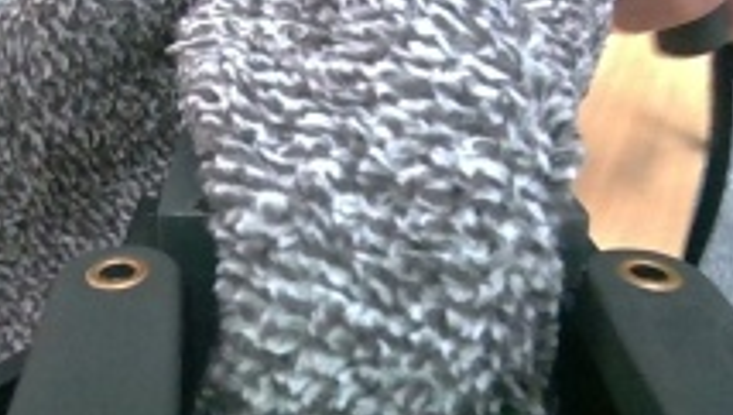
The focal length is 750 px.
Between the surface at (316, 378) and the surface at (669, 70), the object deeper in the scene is the surface at (669, 70).
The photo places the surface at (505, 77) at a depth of 80 millimetres.
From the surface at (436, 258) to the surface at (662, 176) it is 294 millimetres.
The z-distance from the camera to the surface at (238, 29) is 84 millimetres.
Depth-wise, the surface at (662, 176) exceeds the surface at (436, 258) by 267 millimetres.
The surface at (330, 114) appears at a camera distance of 77 millimetres.
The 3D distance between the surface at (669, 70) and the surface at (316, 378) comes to 373 millimetres.
